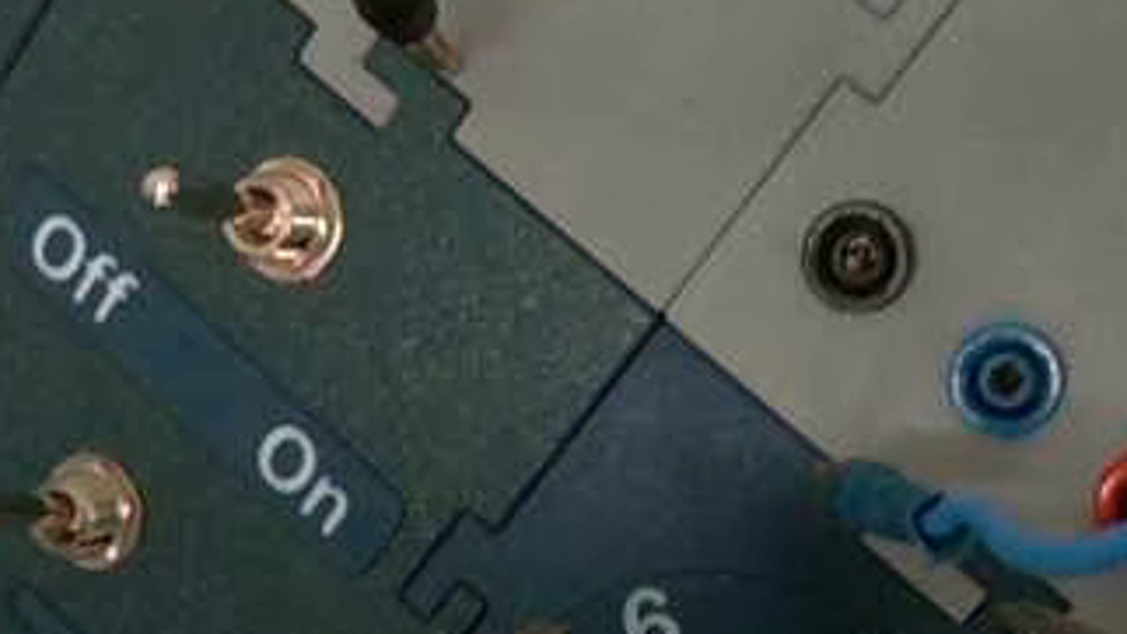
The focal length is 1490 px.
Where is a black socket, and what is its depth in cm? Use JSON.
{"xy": [859, 246], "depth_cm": 18.0}
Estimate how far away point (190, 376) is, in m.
0.210
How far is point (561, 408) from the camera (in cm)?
19.4
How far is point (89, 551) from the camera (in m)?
0.214
